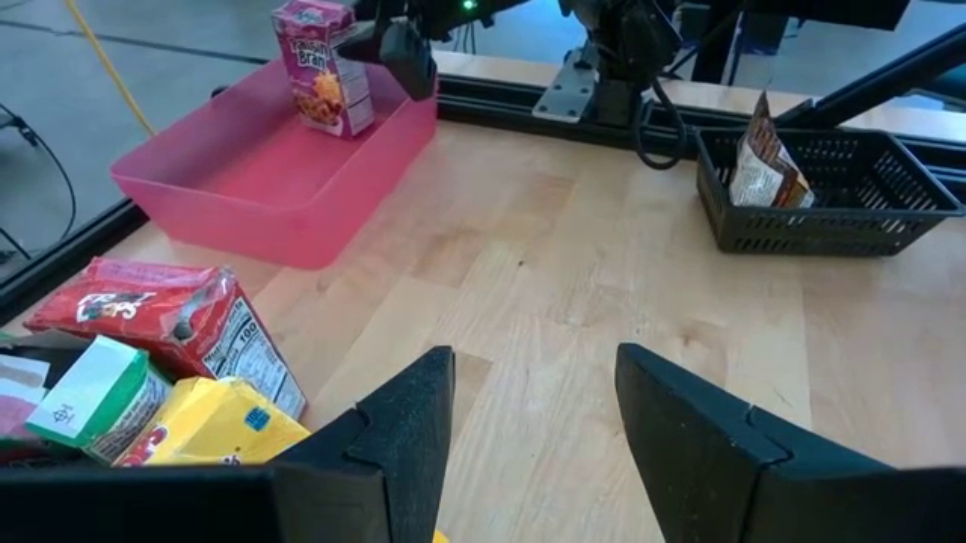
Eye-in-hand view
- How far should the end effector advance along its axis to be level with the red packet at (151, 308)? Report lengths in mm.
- The red packet at (151, 308) is 79mm ahead.
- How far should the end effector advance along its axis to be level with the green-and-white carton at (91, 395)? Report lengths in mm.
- The green-and-white carton at (91, 395) is 40mm ahead.
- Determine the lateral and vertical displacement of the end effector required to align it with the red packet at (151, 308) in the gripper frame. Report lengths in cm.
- The alignment correction needed for the red packet at (151, 308) in the tool frame is 14.3cm left and 2.2cm down.
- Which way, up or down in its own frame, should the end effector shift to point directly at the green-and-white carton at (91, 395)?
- In the tool frame, the vertical direction toward the green-and-white carton at (91, 395) is down.
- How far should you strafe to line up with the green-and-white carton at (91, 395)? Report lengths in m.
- 0.141m left to line up with the green-and-white carton at (91, 395).
